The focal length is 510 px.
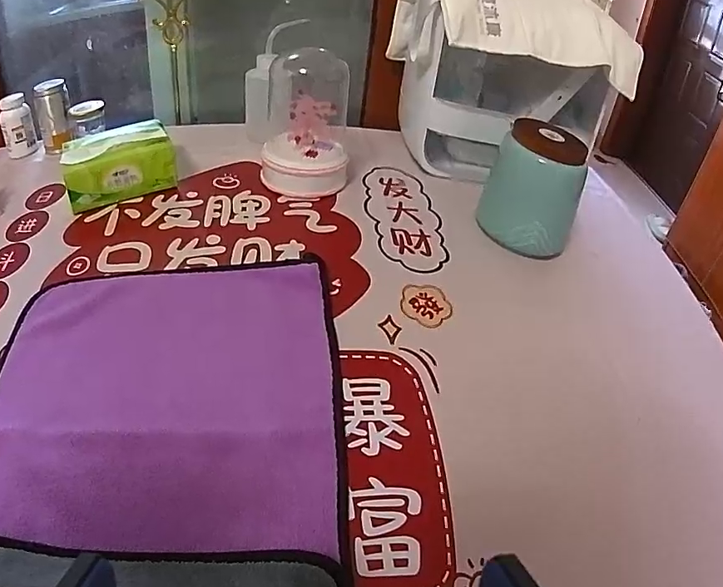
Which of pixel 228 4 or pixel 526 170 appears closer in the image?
pixel 526 170

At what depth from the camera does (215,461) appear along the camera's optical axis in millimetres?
324

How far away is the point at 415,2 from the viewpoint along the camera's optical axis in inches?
24.55

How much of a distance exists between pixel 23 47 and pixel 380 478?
0.824 meters

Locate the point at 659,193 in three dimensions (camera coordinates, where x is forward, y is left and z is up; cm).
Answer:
(274.0, -183.3, 72.3)

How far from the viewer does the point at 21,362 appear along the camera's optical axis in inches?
14.28

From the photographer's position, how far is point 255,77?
25.61 inches

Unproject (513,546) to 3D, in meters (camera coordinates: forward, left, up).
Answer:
(0.312, -0.112, -0.169)

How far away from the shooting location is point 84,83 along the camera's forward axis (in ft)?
2.303

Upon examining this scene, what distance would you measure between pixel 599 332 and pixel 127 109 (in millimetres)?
767

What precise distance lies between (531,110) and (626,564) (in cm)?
53.9

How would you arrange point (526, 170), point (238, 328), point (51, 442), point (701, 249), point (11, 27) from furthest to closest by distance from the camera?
1. point (701, 249)
2. point (11, 27)
3. point (526, 170)
4. point (238, 328)
5. point (51, 442)

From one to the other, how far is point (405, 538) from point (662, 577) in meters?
0.220

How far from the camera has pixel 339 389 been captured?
389mm

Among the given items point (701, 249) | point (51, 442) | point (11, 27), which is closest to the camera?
point (51, 442)

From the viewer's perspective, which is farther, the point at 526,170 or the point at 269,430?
the point at 526,170

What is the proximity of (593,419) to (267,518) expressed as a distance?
0.294 m

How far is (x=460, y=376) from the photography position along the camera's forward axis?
42.3 centimetres

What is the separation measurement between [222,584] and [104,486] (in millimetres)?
112

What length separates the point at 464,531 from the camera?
1.036 feet

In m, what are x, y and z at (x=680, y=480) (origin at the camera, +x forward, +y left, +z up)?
(0.376, -0.297, -0.147)

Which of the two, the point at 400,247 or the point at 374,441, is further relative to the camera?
the point at 400,247

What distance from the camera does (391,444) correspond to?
361mm
